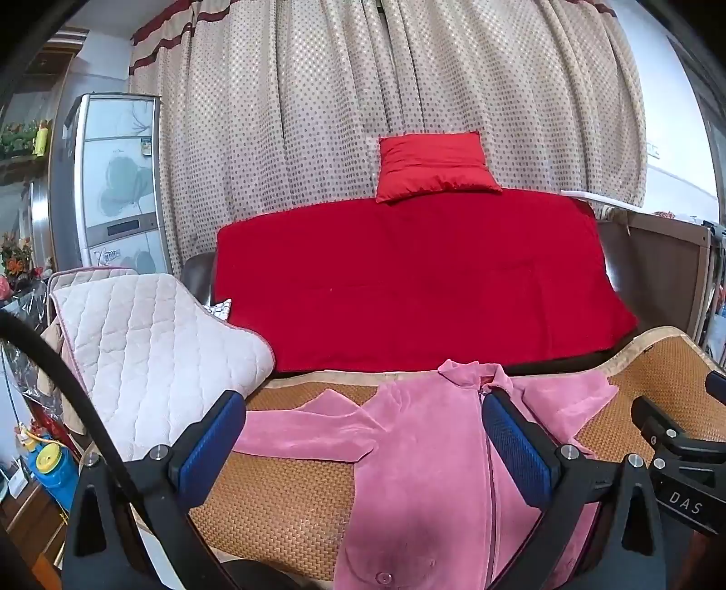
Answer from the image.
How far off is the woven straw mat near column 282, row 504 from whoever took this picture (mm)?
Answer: 397
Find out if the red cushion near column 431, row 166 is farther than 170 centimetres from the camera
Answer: no
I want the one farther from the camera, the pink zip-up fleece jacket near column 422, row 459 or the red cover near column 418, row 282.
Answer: red cover
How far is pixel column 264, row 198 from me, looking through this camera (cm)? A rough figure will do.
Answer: 119
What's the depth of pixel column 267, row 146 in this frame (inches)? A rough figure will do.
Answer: 43
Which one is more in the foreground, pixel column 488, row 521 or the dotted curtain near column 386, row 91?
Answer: pixel column 488, row 521
